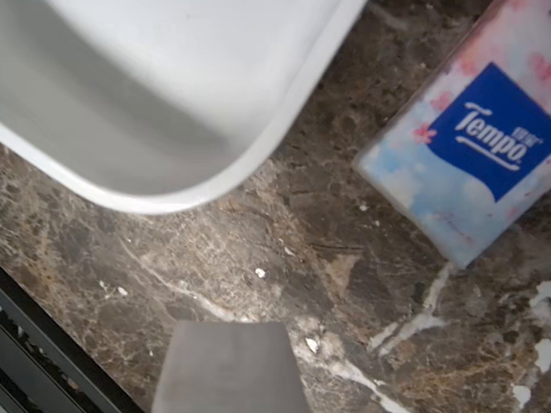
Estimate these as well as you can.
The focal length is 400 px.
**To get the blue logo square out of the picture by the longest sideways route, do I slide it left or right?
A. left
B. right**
A

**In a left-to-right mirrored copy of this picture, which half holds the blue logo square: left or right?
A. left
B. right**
A

